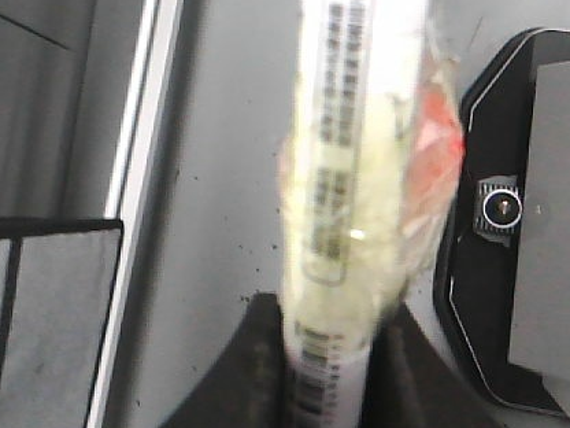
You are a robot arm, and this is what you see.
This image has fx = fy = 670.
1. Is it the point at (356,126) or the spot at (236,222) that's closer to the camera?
The point at (356,126)
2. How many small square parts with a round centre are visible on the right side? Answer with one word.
One
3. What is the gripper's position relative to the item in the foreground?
The dark gripper fingers are on either side of the lower part of the pale, printed item.
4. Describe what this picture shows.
A blurry, pale yellowish-white item with dark printing and a red patch is seen close up in front of grey surfaces, with a black-edged grey part on the right.
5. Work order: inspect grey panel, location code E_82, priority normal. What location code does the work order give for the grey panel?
The location code is E_82.
